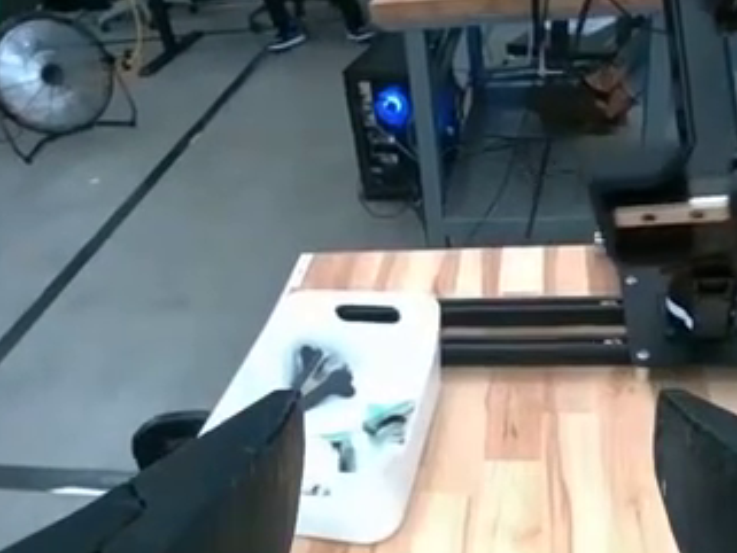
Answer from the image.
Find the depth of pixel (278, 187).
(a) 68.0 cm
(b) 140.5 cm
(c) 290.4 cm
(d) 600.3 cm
(c) 290.4 cm
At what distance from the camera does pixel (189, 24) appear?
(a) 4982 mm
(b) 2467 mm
(a) 4982 mm
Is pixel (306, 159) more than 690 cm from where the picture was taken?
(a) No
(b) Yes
(a) No
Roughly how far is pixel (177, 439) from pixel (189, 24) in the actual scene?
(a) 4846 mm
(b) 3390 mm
(a) 4846 mm
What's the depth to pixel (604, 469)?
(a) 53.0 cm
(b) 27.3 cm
(a) 53.0 cm
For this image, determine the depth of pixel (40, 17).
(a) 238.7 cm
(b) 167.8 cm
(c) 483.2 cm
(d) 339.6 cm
(d) 339.6 cm
